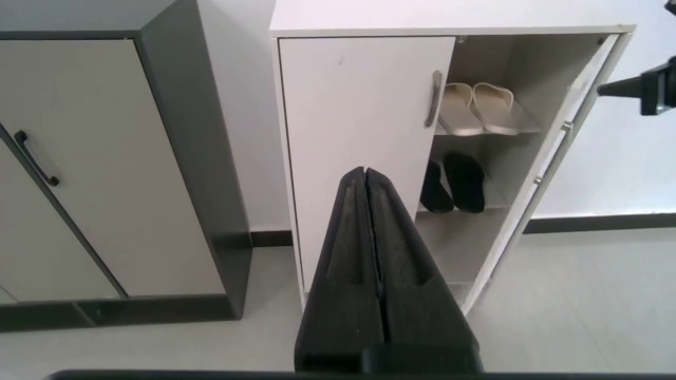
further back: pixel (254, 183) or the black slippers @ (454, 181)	Pixel (254, 183).
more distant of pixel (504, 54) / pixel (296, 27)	Pixel (504, 54).
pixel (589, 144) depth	100.6 cm.
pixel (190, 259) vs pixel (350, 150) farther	Pixel (190, 259).
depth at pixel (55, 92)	50.2 cm.
